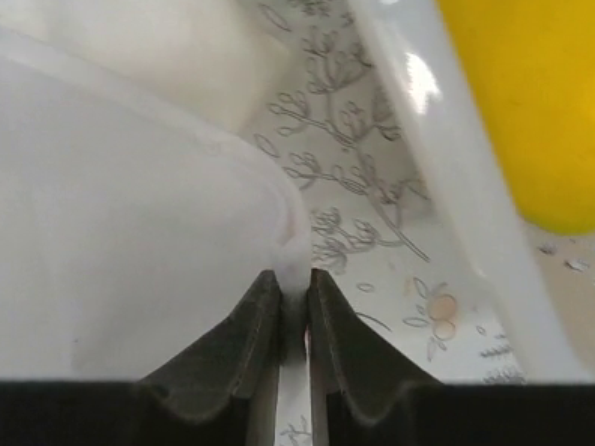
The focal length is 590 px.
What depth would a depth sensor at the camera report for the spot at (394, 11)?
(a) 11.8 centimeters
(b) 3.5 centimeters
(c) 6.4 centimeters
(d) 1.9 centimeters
a
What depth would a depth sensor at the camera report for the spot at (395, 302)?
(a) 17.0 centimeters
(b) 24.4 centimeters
b
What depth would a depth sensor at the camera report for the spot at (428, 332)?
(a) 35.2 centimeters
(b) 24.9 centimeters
b
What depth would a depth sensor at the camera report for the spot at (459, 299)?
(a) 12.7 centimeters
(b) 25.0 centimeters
b
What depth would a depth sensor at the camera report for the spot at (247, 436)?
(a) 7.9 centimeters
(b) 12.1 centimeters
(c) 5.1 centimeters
a
